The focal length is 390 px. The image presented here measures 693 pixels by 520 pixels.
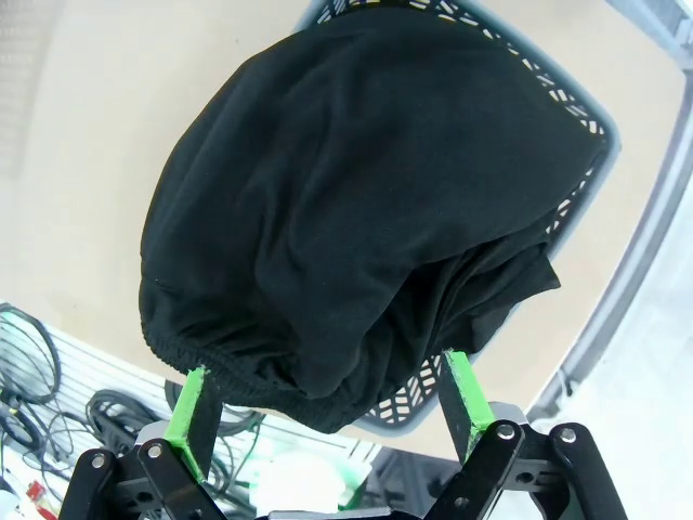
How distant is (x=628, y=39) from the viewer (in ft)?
0.953

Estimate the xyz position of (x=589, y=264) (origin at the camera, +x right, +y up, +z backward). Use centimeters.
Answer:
(27.5, 0.5, -38.9)

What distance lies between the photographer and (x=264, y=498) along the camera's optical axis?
0.642 m

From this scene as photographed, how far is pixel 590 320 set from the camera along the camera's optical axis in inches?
56.45

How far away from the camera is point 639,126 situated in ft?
1.075

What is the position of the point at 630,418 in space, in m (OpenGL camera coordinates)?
(1.043, -0.550, -1.104)

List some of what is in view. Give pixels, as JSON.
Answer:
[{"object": "black garment", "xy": [347, 207]}]

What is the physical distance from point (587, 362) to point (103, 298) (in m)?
1.734

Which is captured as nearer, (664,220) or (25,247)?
(25,247)

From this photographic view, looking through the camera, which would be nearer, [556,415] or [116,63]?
[116,63]

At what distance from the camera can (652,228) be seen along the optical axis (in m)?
1.264

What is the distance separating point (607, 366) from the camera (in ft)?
4.364

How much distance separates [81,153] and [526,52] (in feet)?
1.378

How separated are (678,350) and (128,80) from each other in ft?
5.302

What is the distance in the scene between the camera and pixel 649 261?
128.1cm

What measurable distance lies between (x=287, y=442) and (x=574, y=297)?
539mm

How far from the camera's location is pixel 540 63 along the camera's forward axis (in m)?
0.208

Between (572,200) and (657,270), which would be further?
(657,270)
